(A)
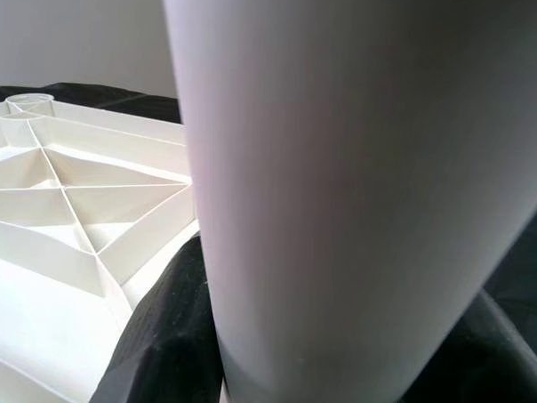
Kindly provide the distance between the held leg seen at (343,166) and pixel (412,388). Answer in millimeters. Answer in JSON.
{"value_mm": 44}

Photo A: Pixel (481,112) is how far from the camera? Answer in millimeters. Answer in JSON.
{"value_mm": 40}

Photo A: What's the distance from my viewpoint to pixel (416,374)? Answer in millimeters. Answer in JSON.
{"value_mm": 61}

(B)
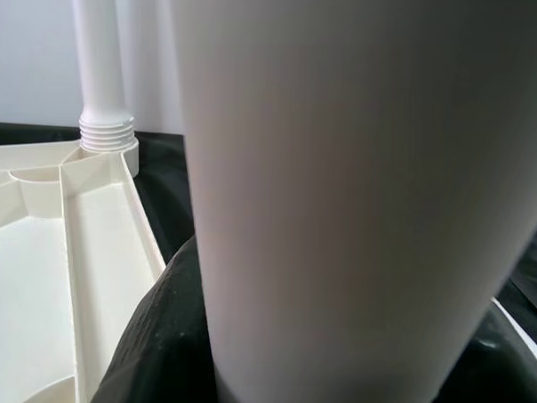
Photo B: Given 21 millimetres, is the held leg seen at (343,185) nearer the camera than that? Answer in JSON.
{"value": false}

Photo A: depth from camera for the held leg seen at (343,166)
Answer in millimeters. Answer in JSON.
{"value_mm": 44}

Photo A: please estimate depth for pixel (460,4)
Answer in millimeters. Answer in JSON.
{"value_mm": 34}

